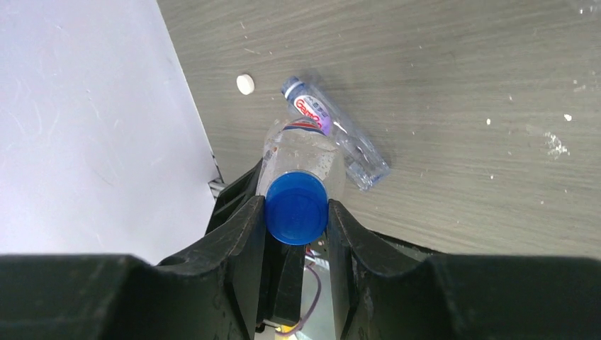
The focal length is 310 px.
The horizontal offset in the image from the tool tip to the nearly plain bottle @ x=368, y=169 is 8.9cm right.
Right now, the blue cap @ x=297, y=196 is 1.9cm from the gripper tips.
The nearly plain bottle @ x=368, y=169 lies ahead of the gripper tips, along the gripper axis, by 17.5cm.
